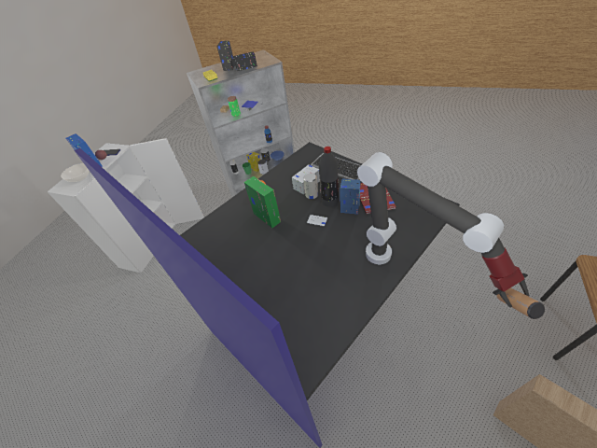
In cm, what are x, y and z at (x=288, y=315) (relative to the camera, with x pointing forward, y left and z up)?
(116.6, 3.7, -34.6)

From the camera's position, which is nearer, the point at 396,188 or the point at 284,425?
the point at 396,188

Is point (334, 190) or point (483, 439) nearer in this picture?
point (334, 190)

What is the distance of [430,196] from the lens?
0.931 metres

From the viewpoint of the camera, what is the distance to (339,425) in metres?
1.668

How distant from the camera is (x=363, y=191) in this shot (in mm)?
1565

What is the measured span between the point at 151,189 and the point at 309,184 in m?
1.649

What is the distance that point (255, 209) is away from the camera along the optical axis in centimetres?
150.5

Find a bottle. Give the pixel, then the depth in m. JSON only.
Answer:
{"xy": [328, 178], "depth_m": 1.402}

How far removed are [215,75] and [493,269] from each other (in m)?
1.940

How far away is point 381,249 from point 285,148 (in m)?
1.823

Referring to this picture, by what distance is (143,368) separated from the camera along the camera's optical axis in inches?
78.44

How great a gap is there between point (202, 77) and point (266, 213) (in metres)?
1.279

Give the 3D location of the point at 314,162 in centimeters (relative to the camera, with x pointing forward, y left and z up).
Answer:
(175.9, -9.3, 34.8)

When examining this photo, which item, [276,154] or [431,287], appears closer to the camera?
[431,287]

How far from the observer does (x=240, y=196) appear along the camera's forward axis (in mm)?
1660

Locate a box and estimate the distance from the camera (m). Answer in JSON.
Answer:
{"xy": [263, 202], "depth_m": 1.367}

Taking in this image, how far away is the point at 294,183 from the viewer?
1612 mm

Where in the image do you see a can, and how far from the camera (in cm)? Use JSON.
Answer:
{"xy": [524, 303], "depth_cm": 89.9}

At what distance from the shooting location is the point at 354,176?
5.392ft
